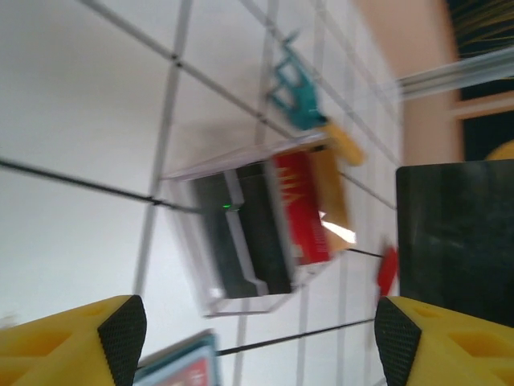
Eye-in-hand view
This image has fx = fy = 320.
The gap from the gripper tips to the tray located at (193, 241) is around 5.4 inches.
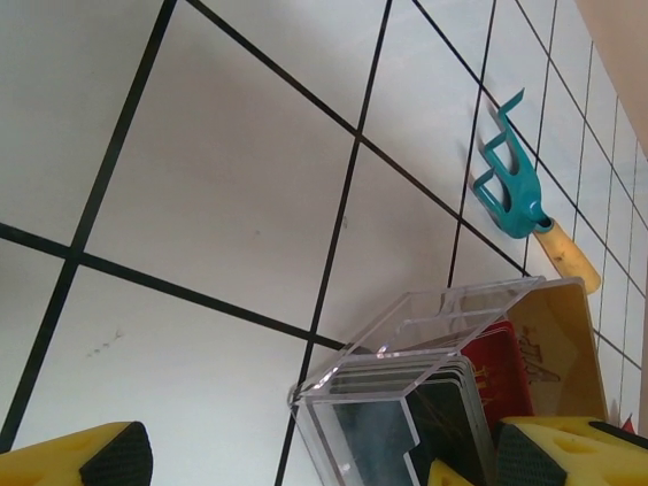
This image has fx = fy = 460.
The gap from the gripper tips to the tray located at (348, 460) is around 4.7 inches.
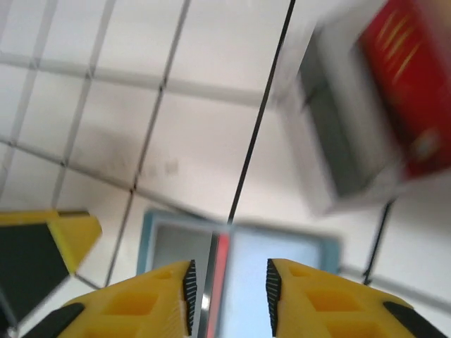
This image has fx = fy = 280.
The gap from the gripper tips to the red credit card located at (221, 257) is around 4.6 inches.
